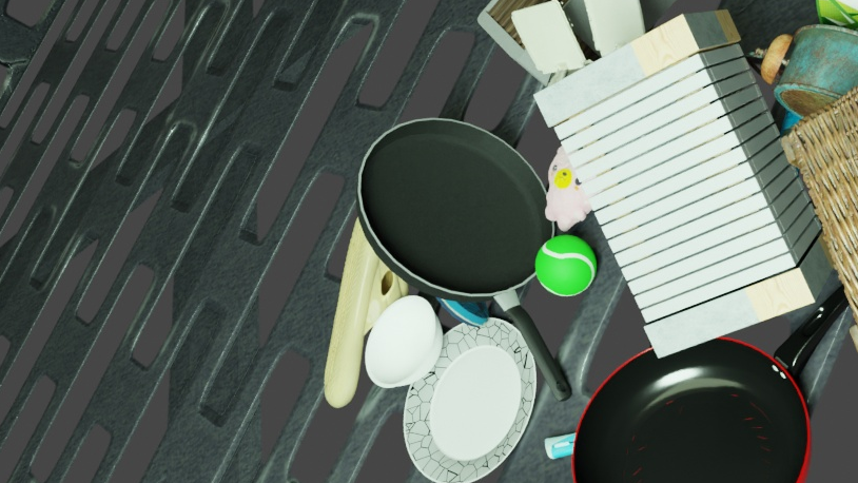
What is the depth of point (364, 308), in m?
1.150
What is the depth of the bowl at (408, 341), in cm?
111.4
